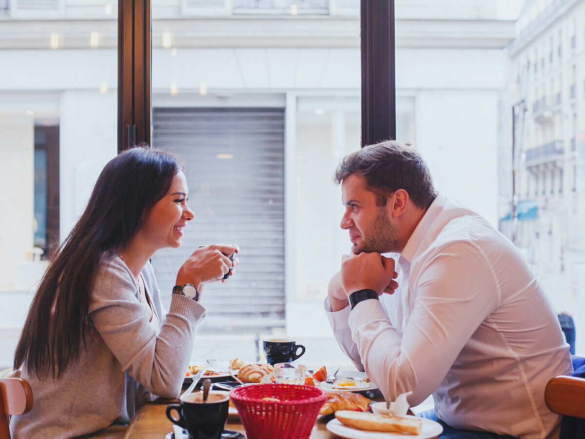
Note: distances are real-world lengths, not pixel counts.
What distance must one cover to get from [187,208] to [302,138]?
46.0 inches

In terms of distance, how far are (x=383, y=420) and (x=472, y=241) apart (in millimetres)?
524

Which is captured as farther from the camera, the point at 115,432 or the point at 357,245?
the point at 357,245

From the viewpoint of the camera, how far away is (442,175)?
2412mm

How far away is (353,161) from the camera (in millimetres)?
1663

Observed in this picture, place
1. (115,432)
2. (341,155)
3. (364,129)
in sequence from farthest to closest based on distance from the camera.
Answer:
(341,155) > (364,129) > (115,432)

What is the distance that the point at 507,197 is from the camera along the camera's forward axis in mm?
2510

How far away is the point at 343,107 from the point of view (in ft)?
8.48

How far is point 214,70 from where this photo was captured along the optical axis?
8.78 feet

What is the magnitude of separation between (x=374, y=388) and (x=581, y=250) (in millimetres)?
1752

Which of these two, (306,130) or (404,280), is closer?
(404,280)

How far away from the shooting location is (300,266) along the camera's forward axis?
107 inches

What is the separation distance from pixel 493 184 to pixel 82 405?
2.04 meters

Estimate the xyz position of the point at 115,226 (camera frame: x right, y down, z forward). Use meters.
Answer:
(-0.53, 0.02, 1.52)

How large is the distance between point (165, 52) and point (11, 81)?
3.17 ft

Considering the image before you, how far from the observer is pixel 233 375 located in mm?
1521

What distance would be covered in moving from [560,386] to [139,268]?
1.23 meters

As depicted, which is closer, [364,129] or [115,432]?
[115,432]

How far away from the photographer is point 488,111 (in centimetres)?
253

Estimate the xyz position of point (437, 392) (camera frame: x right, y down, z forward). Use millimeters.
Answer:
(432, 518, 1508)

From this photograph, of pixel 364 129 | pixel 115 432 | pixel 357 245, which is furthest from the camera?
pixel 364 129

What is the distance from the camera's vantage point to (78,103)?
8.26 feet

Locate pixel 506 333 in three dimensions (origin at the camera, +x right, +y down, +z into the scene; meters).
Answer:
(0.56, 0.30, 1.32)
